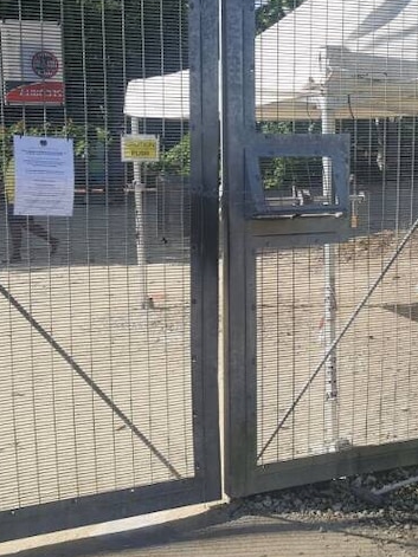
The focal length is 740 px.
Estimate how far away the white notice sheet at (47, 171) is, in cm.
293.2
